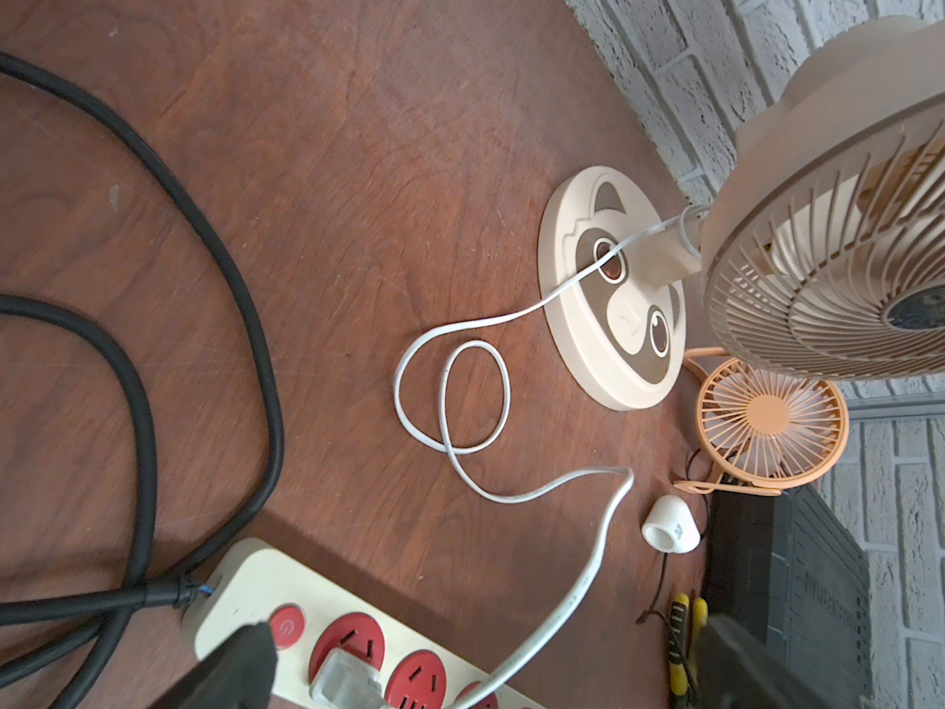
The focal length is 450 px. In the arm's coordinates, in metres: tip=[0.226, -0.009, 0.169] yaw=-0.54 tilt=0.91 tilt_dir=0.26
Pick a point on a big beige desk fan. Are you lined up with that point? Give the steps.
Big beige desk fan: at (926, 261)
Going straight down, the gripper lands at: (264, 530)
Offset right in the picture: about 0.247 m
Offset up in the picture: about 0.125 m
Picture right, in the arm's axes = (cos(yaw), sin(yaw)) = (cos(-0.54), sin(-0.54)) = (0.858, -0.514)
Picture up, in the arm's axes = (-sin(yaw), cos(yaw)) = (0.514, 0.858)
Move = offset right * picture right + offset up * picture up = 0.247 * (0.858, -0.514) + 0.125 * (0.514, 0.858) = (0.276, -0.020) m
Goal = tip + move = (0.226, -0.009) + (0.276, -0.020) = (0.502, -0.029) m
Distance to move = sqrt(0.276^2 + (-0.020)^2) = 0.277 m
Lined up (within 0.02 m)? 0.277 >= 0.02, so no
